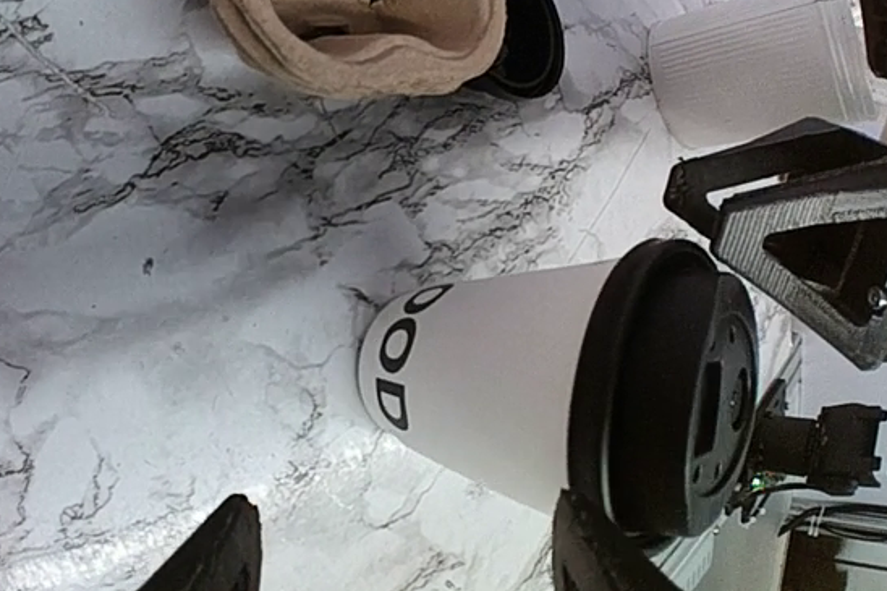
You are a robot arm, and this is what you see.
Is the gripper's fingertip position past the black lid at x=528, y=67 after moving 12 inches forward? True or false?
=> True.
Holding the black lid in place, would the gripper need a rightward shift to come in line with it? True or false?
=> True.
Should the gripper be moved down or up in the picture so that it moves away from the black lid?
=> down
